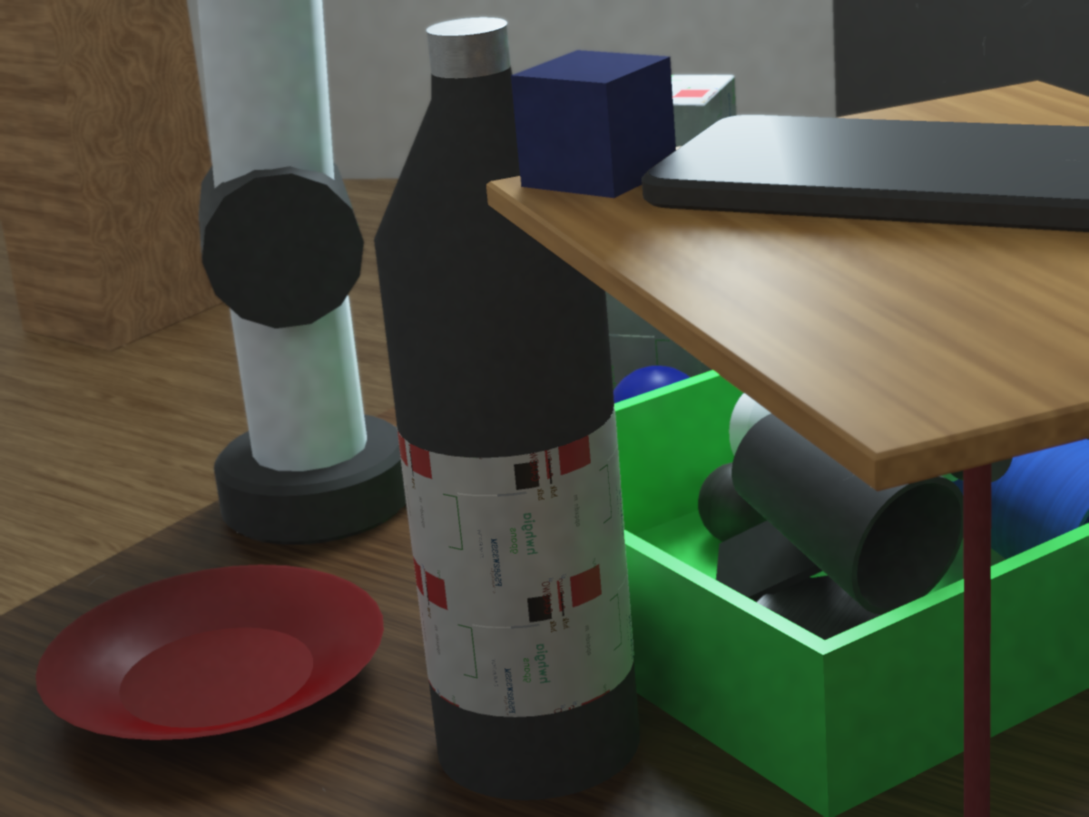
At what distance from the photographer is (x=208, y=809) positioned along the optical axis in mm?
808

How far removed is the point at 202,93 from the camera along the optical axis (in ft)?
13.729

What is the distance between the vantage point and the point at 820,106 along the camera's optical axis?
383.0 centimetres

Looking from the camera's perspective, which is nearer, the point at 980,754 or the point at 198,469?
the point at 980,754

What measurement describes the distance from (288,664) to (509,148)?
31.1 cm

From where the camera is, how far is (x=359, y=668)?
0.865m

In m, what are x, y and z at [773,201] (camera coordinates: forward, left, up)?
(0.501, -0.060, 0.054)

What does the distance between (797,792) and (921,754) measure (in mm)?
54

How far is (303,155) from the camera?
3.210 ft

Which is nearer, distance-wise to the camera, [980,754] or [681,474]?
[980,754]

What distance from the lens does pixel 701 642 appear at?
80.6 cm

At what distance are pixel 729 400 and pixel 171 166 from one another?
8.007 feet

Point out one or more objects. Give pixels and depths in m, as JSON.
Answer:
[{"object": "bottle", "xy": [505, 454], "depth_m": 0.734}, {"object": "block", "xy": [593, 121], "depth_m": 0.525}]

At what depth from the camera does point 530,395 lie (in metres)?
0.727

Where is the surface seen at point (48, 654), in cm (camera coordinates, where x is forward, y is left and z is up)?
(90.3, 23.2, -11.5)

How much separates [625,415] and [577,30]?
3024 millimetres

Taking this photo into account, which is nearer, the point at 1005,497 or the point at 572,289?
the point at 572,289

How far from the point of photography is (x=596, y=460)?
75.4 cm
